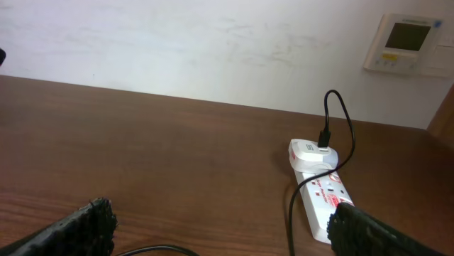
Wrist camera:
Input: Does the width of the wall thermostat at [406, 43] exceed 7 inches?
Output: No
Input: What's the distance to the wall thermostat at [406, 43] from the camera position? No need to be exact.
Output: Its depth is about 53 centimeters.
